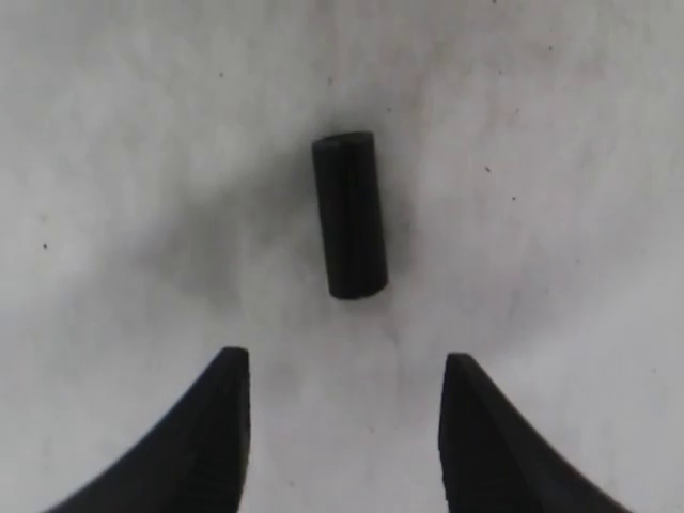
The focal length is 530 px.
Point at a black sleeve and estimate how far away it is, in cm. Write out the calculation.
Pixel: (348, 229)
Opposite edges: (341, 134), (359, 297)
Size in the image = sqrt((359 - 341)^2 + (297 - 134)^2) = 164 px
Actual size ≈ 4.1 cm
Distance from the camera = focal length * actual size / size in the image = 530 * 4.1 / 164 = 13.2 cm
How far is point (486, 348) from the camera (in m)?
0.161
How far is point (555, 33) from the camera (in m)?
0.138
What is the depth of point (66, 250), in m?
0.128
